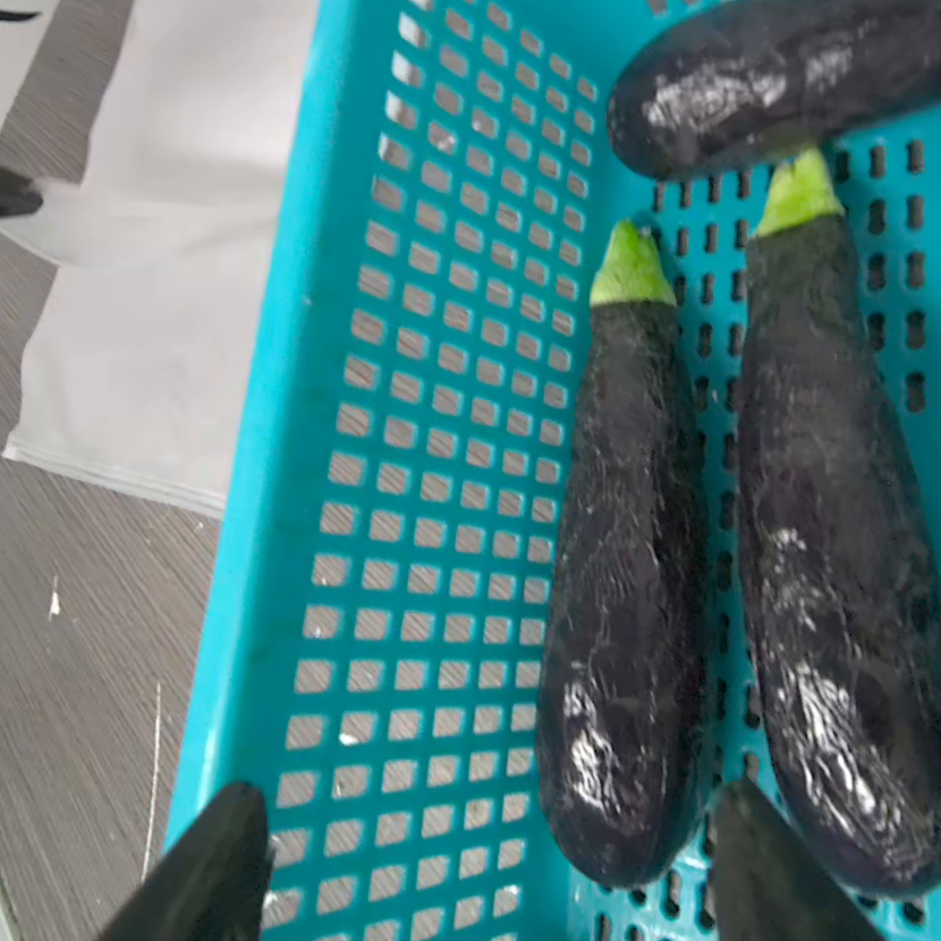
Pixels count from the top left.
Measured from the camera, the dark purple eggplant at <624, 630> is 17.5 centimeters away.
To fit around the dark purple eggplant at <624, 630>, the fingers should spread 3.5 centimeters.
